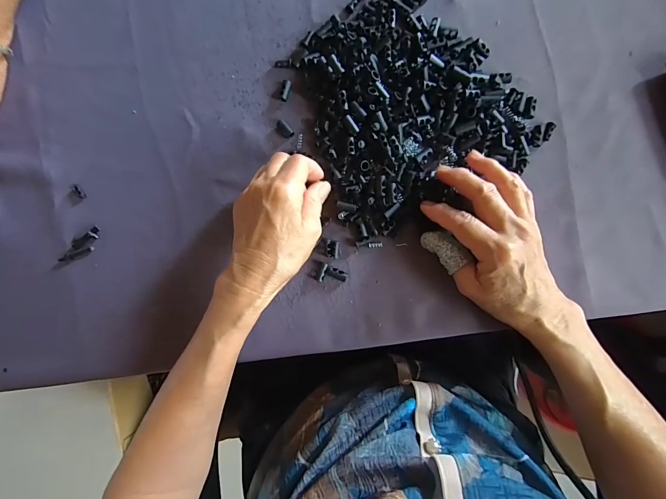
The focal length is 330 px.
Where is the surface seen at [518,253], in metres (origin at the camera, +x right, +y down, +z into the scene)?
(0.138, 0.003, 0.244)

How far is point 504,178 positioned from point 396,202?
88mm

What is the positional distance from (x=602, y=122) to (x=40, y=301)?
1.871 feet

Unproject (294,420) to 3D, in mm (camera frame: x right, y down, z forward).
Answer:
(-43, 193, 370)

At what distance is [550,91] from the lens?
0.997 ft

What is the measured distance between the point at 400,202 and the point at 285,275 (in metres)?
0.127

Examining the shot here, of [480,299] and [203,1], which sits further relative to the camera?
[203,1]

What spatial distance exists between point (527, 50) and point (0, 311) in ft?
1.902

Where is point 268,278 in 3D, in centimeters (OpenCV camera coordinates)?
(-4.9, 2.1, 24.6)

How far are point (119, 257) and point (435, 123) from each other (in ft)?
1.092

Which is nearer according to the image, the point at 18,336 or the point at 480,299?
the point at 480,299

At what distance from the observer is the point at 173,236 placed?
1.063 feet

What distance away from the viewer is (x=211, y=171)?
0.326m

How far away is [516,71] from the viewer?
0.307 metres

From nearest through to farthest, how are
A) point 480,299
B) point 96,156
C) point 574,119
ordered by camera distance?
point 480,299 → point 574,119 → point 96,156

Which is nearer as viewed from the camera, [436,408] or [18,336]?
[436,408]

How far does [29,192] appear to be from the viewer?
1.110ft

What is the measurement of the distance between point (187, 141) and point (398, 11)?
240 millimetres

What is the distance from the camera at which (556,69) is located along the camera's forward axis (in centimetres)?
30.5

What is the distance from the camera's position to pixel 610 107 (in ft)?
0.977

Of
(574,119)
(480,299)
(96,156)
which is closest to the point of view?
(480,299)

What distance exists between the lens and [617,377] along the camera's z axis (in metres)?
0.265

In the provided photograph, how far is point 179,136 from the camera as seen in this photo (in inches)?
12.99
